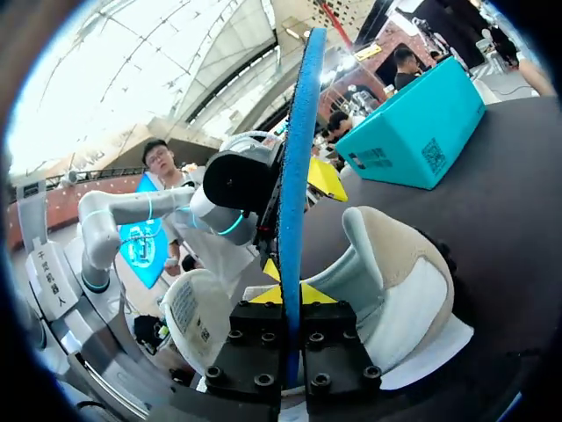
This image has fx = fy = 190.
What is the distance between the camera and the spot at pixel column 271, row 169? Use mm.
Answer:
I'd say 214 mm.
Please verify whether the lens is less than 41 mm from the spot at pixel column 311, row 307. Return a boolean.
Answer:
False
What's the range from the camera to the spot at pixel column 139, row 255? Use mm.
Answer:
1306 mm.
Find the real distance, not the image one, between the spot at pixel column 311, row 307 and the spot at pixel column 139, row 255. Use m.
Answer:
About 1.978 m.
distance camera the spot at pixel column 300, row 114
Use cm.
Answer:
Looks like 6.0 cm.
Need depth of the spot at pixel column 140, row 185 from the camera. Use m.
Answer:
Somewhere near 1.134 m.
